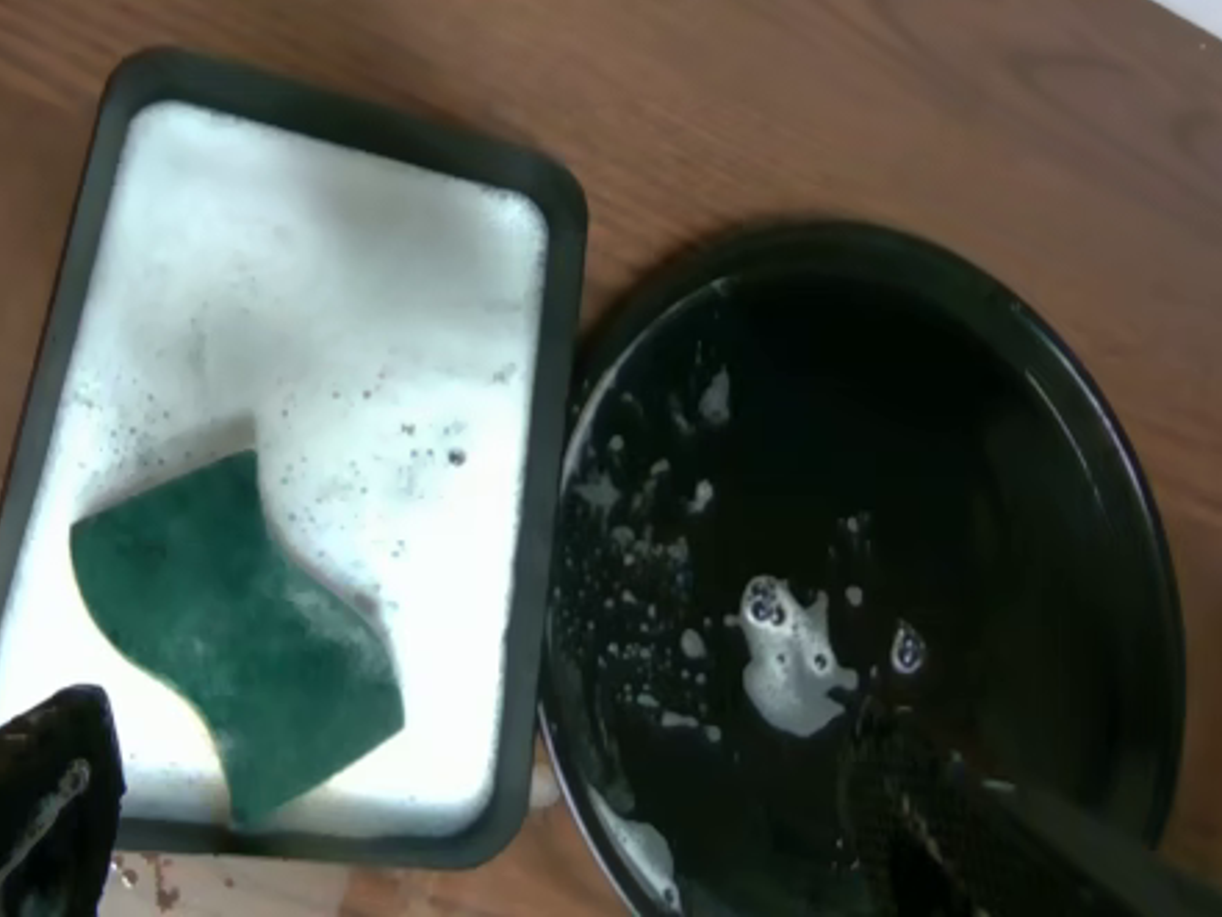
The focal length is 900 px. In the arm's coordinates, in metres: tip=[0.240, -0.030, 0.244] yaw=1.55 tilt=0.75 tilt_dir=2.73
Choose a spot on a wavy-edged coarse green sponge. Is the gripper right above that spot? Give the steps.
Wavy-edged coarse green sponge: pixel (234, 633)
Going straight down, the gripper lands at: (249, 661)
Offset right in the picture ≈ -0.005 m
Offset up in the picture ≈ 0.009 m
Picture right, in the arm's axes = (cos(yaw), sin(yaw)) = (cos(1.55), sin(1.55)) = (0.021, 1.000)
Picture up, in the arm's axes = (-sin(yaw), cos(yaw)) = (-1.000, 0.021)
Move = offset right × picture right + offset up × picture up = -0.005 × (0.021, 1.000) + 0.009 × (-1.000, 0.021) = (-0.009, -0.005) m
New position = tip + move = (0.240, -0.030) + (-0.009, -0.005) = (0.231, -0.035) m
Distance to move = √((-0.009)² + (-0.005)²) = 0.010 m
Lined up (within 0.02 m)? 0.010 < 0.02, so yes
